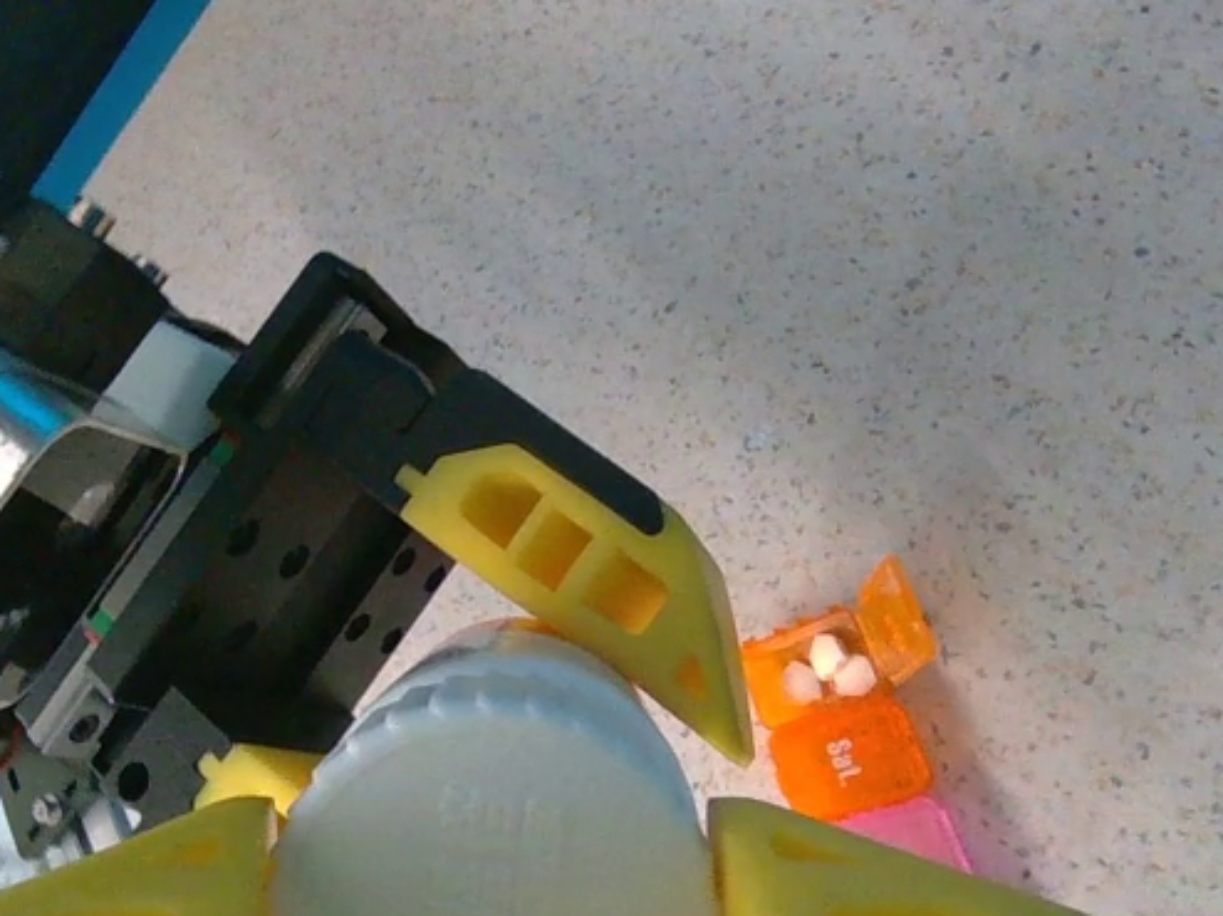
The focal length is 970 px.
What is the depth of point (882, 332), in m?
0.320
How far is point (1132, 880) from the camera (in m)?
0.253
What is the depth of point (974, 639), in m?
0.286
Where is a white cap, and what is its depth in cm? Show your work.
Location: (496, 890)
Opposite edges: (276, 860), (709, 860)
Apparent size = 709 − 276 = 433 px
Physical size ≈ 3.6 cm
Distance = focal length × physical size / apparent size = 970 × 3.6 / 433 = 8.1 cm
